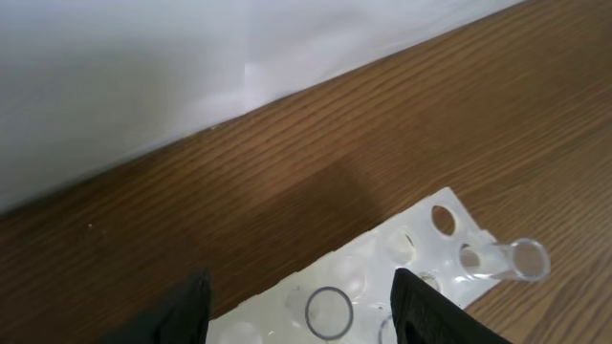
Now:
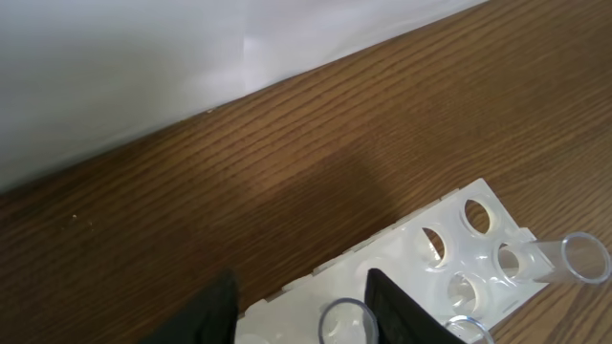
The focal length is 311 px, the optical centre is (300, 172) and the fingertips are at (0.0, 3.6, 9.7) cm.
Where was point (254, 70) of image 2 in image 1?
[254, 91]
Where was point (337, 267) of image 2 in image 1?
[316, 264]
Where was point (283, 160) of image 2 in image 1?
[280, 172]
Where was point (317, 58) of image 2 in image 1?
[312, 78]
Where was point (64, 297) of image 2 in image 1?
[82, 298]
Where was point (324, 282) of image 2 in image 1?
[306, 277]
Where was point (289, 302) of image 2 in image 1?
[277, 294]
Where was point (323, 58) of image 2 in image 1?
[317, 78]
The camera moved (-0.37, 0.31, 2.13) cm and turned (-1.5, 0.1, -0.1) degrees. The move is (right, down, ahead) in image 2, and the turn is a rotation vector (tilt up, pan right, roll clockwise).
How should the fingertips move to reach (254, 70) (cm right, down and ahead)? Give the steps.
Same point in image 1: (254, 91)
Lens distortion: small
Corrected for the turn = (254, 91) rotated by (1.5, -0.1, 0.1) degrees = (253, 82)
Parallax in y = 82 − 70 = 12 px
Pixels from centre = 82 − 172 = -90 px
Depth = (focal length × move down − pixels from centre × move ahead) ÷ parallax = (311 × 0.31 − (-90) × 2.13) ÷ 12 = (96.41 − (-191.7)) ÷ 12 = 288.11 ÷ 12 = 24.0 cm
Right of the camera = (x − centre x) × depth ÷ focal length = (254 − 300) × 24.0 ÷ 311 = -3.5 cm
Down from the camera = (y − centre y) × depth ÷ focal length = (70 − 172) × 24.0 ÷ 311 = -7.9 cm
Offset = (right, down, depth) − fingertips = (-3.5, -7.9, 24.0) − (0.0, 3.6, 9.7) = (-3.5, -11.5, 14.3) cm
Between the fingers? no
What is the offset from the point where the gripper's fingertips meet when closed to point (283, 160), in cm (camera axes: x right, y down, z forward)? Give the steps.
Same point in image 1: (280, 172)
Lens distortion: small
Corrected for the turn = (280, 172) rotated by (1.5, -0.1, 0.1) degrees = (279, 164)
Parallax in x = 279 − 283 = -4 px, too small to triangulate
Depth ≈ 24.2 cm
Right of the camera = (x − centre x) × depth ÷ focal length = (283 − 300) × 24.2 ÷ 311 = -1.3 cm
Down from the camera = (y − centre y) × depth ÷ focal length = (160 − 172) × 24.2 ÷ 311 = -0.9 cm
Offset = (right, down, depth) − fingertips = (-1.3, -0.9, 24.2) − (0.0, 3.6, 9.7) = (-1.3, -4.5, 14.5) cm
Between the fingers? no
